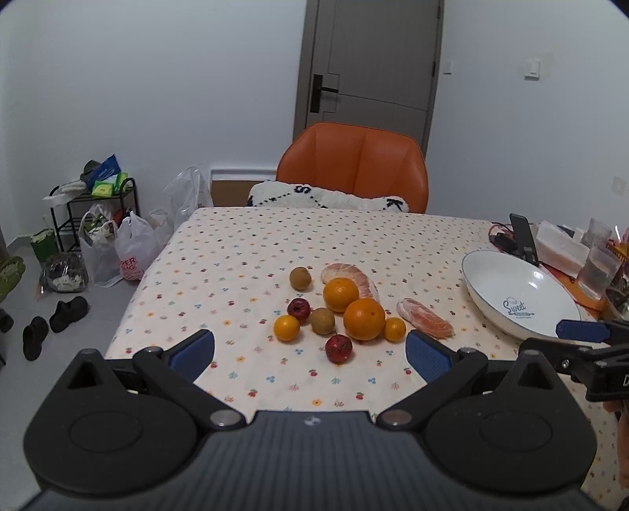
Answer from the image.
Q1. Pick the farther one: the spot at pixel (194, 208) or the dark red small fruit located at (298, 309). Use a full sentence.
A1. For the spot at pixel (194, 208) versus the dark red small fruit located at (298, 309), the deeper object is the spot at pixel (194, 208).

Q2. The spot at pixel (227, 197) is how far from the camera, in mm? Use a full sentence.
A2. The distance from the camera to the spot at pixel (227, 197) is 1670 mm.

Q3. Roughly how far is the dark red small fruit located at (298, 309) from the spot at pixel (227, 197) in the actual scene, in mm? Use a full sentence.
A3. The 3D distance between the dark red small fruit located at (298, 309) and the spot at pixel (227, 197) comes to 1526 mm.

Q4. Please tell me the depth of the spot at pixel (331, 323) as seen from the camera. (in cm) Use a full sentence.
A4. Looking through the camera, the spot at pixel (331, 323) is about 28.1 cm away.

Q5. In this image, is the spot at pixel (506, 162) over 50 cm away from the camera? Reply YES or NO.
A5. YES

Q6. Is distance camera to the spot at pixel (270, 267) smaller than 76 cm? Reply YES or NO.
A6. YES

